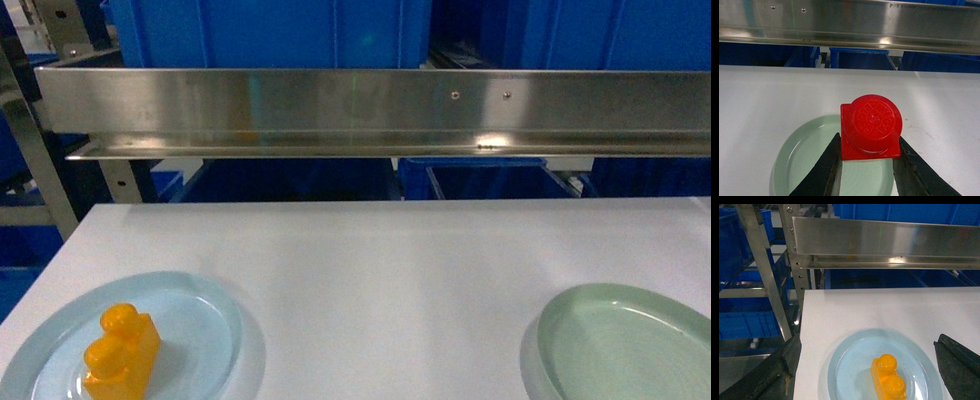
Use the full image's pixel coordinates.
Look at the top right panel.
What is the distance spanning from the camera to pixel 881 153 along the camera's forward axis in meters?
0.08

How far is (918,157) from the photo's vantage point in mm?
78

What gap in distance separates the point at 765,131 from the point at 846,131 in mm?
268

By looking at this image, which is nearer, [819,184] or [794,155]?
[819,184]

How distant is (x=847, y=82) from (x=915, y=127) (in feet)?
0.62

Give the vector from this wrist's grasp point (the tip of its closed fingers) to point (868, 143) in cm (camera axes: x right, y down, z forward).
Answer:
(-0.2, -0.4, -2.9)

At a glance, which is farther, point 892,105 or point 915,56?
point 915,56

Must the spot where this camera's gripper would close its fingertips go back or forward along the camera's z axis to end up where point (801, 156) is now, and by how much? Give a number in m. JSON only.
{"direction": "forward", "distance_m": 0.161}

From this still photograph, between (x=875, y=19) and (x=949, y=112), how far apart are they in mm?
256

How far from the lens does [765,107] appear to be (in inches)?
13.13

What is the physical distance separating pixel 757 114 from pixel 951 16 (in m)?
0.43

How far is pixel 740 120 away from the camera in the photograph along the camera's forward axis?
307 mm

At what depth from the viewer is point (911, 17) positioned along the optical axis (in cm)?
32.6

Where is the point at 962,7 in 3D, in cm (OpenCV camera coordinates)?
(21.3, -18.2, 32.0)

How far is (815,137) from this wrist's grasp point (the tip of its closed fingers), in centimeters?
20.6

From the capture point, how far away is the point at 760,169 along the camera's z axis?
0.812 ft

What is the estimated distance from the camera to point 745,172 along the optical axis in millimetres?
244

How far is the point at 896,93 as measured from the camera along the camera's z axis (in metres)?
0.40

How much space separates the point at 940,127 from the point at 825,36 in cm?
30.3

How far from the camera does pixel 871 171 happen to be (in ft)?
0.84

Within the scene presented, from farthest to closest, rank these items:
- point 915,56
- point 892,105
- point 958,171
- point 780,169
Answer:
1. point 915,56
2. point 958,171
3. point 780,169
4. point 892,105

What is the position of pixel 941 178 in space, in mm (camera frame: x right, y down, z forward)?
(36, 32, 67)

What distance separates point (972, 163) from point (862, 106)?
0.30 m

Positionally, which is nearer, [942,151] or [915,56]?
[942,151]

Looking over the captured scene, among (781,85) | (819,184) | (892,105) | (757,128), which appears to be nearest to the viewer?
(819,184)

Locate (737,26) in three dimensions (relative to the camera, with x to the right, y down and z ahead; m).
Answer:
(-0.227, -0.145, 0.322)

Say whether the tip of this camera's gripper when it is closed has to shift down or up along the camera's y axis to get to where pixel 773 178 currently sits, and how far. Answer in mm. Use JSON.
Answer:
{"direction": "down", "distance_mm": 86}
